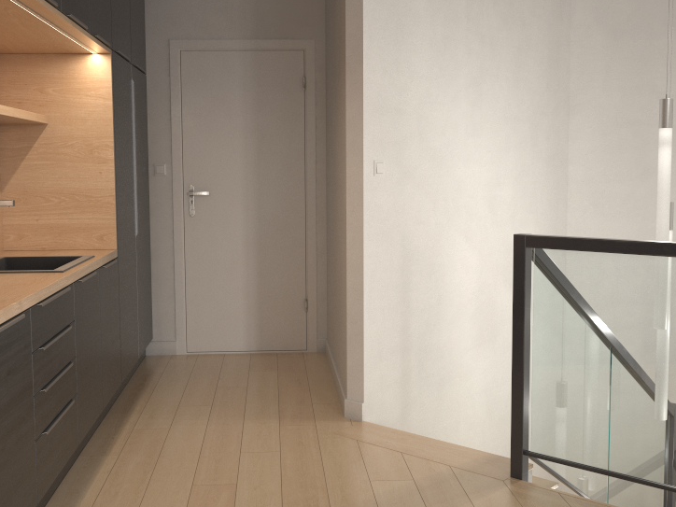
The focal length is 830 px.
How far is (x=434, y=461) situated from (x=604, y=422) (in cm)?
78

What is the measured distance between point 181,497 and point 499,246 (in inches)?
105

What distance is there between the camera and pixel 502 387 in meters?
5.25

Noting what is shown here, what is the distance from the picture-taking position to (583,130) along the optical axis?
5750mm

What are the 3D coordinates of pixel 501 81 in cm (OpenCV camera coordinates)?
(99, -104, 501)

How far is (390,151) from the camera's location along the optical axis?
4.22 meters

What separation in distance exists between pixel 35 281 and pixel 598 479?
2.77m

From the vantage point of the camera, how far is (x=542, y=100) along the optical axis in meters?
5.42

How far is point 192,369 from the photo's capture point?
526 cm

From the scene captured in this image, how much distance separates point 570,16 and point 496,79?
111 centimetres

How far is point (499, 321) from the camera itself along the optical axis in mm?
5165

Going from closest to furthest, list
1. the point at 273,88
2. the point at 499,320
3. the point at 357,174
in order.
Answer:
1. the point at 357,174
2. the point at 499,320
3. the point at 273,88

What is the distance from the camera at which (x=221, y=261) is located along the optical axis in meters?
5.64

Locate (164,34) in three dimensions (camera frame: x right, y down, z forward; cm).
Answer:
(-115, -146, 546)

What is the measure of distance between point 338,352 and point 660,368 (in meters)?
2.10

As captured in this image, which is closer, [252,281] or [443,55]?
[443,55]

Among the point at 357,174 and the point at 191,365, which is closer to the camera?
the point at 357,174

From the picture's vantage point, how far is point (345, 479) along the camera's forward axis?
134 inches

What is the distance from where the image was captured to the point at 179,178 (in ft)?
18.2

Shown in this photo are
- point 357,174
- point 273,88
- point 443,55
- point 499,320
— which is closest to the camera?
point 357,174

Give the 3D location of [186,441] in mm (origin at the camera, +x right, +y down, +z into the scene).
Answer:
(-713, 881, 3877)

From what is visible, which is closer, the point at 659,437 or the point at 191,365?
the point at 659,437

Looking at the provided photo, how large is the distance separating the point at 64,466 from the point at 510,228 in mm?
3021
